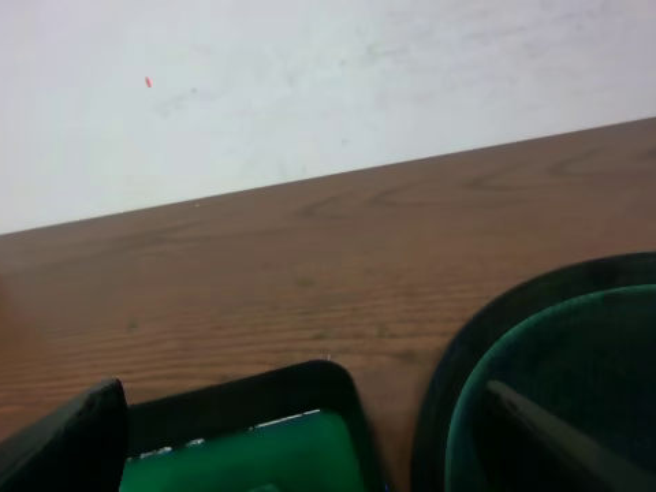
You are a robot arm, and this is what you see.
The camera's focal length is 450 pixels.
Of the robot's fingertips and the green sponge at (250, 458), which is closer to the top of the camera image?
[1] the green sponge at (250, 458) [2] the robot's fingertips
2
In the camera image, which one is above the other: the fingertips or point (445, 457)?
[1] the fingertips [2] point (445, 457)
1
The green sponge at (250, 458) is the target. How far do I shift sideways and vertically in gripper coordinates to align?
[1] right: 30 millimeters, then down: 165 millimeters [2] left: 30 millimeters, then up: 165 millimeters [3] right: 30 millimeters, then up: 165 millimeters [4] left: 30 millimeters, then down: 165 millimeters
4
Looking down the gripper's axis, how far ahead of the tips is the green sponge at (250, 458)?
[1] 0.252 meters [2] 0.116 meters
2
